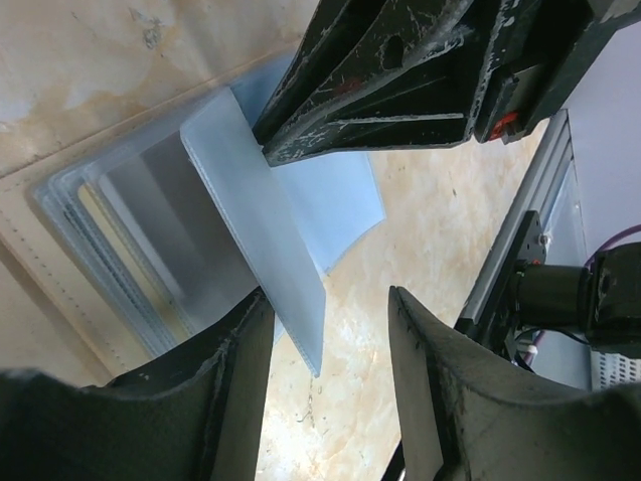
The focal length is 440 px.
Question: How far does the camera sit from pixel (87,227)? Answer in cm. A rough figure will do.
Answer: About 13 cm from the camera.

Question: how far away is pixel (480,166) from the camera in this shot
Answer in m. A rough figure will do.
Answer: I'd estimate 0.37 m.

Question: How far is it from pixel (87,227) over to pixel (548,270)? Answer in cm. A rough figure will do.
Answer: Looks like 38 cm.

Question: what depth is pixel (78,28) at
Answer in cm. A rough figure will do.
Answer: Maybe 13 cm.

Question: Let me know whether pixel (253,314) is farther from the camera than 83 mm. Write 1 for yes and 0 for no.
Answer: 1

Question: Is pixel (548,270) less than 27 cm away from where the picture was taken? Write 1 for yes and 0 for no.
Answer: 0

